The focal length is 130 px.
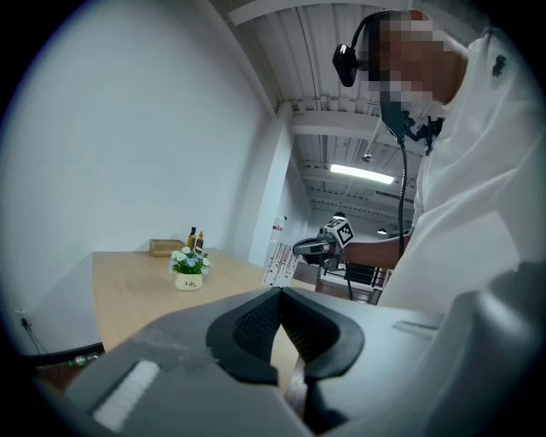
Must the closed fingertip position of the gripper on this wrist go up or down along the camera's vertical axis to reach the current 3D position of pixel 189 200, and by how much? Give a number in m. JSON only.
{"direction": "up", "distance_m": 0.216}

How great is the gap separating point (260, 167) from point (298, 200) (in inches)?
92.54

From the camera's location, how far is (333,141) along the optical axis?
7.137ft

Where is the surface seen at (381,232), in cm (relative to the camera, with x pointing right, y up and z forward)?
(342.2, -40.2, 352.1)

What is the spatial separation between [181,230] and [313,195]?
3887 millimetres

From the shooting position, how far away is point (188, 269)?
0.469 metres

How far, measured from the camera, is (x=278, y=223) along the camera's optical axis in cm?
239.1

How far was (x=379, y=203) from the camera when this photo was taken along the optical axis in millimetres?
3346

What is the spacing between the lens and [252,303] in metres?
0.073

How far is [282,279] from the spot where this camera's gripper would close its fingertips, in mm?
289

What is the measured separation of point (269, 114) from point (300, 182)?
89.44 inches

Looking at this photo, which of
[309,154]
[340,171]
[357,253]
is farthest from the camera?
[309,154]

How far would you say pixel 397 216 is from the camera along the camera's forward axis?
10.339 ft

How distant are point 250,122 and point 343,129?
125.2 cm

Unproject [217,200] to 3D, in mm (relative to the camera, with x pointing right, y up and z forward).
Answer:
(-581, 197, 1191)

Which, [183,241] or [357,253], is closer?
[357,253]

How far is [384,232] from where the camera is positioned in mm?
3479

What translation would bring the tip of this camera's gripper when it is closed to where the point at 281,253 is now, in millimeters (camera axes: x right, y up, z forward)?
(8, -45, 257)

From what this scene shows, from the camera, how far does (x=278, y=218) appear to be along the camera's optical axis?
2402mm

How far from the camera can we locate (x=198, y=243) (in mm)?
957

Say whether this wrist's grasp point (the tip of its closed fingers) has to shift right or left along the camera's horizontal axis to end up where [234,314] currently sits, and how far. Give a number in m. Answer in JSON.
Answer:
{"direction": "left", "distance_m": 0.031}

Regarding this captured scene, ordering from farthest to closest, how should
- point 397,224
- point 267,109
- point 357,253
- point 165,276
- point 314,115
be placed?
point 397,224 → point 314,115 → point 267,109 → point 165,276 → point 357,253

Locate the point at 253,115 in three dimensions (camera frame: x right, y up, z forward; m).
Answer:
(-0.273, 1.257, 1.291)

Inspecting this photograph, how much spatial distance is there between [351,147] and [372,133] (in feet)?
2.899

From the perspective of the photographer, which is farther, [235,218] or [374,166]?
[374,166]

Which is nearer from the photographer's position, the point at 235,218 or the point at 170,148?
the point at 170,148

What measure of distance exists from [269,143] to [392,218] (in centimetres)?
447.6
